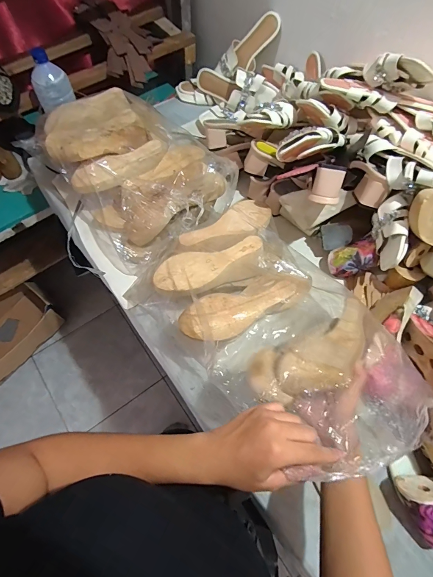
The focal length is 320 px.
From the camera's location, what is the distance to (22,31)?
96.0 cm

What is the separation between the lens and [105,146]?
0.650 metres

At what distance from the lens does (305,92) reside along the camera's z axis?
2.246 ft

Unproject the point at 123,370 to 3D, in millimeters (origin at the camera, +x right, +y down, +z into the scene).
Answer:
(-407, 355, 1378)

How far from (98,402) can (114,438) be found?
1090 mm

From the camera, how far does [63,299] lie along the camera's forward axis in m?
1.376

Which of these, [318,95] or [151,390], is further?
[151,390]

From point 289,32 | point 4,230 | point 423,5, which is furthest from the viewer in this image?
point 4,230

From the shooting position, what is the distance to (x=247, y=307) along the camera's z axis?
0.522 m

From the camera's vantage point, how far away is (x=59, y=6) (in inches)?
37.79

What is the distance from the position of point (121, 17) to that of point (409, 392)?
3.979 ft

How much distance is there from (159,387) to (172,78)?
1.237m

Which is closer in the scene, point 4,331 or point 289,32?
point 289,32

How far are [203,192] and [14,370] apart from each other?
1187 millimetres

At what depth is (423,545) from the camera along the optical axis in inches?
18.74

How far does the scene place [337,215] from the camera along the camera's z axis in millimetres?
656

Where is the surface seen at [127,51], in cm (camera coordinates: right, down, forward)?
(-25.6, -67.9, 90.7)

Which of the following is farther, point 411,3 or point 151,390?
point 151,390

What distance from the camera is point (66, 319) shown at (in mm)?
1384

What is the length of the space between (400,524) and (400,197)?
540 mm

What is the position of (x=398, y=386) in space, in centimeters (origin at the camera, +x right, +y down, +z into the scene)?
(30.3, 16.4, 52.8)

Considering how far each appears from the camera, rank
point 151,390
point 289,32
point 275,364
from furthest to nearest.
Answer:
point 151,390 → point 289,32 → point 275,364

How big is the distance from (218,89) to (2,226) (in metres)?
0.731
